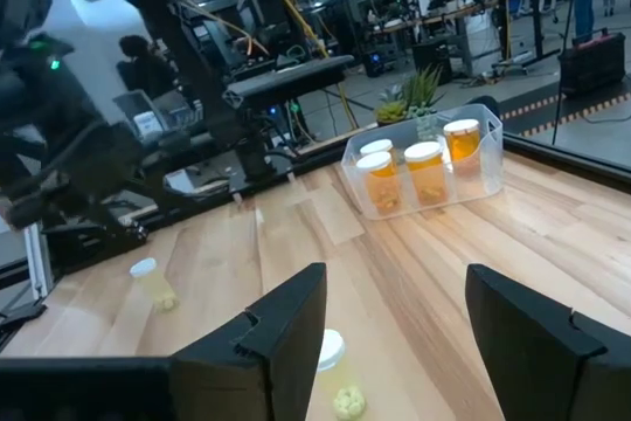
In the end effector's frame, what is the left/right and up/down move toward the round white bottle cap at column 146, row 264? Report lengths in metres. left 0.258 metres; down 0.149 metres
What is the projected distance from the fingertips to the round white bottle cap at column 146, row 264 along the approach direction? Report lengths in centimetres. about 27.9 centimetres
